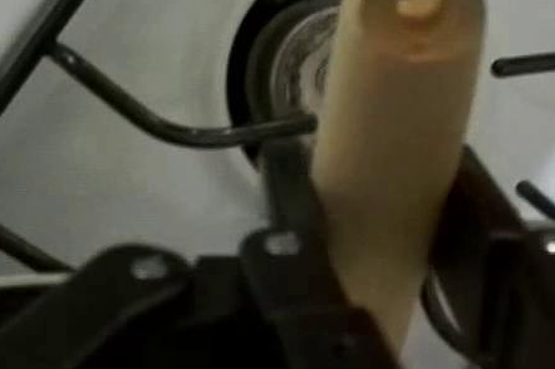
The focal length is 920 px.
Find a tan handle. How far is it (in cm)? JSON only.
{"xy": [407, 43], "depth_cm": 13.0}
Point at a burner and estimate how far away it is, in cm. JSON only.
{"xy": [284, 30], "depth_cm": 35.3}
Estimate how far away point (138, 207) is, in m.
0.346
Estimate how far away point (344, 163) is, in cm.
14.5
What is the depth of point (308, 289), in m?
0.115
